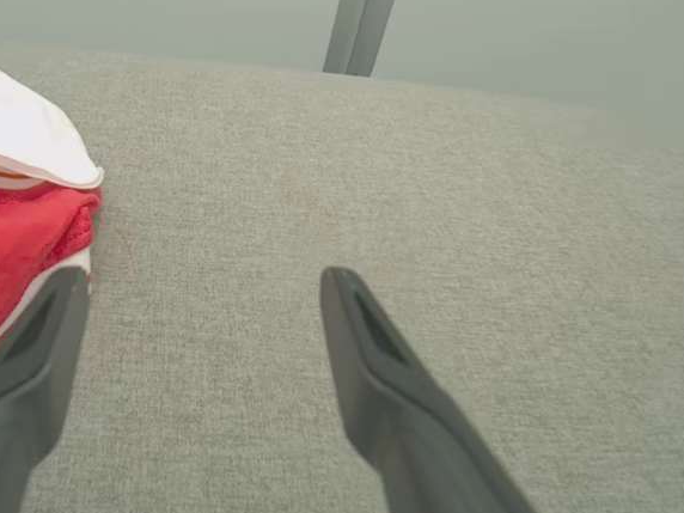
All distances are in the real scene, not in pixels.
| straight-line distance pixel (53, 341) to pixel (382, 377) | 4.7 cm |
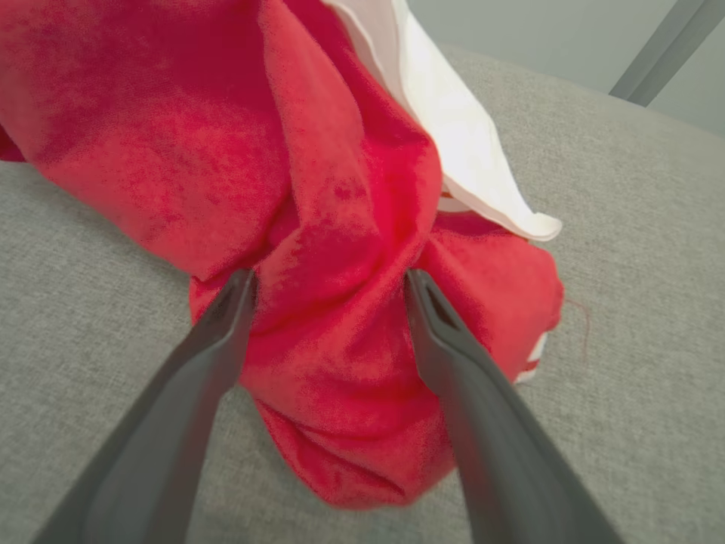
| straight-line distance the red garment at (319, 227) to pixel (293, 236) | 0.7 cm |
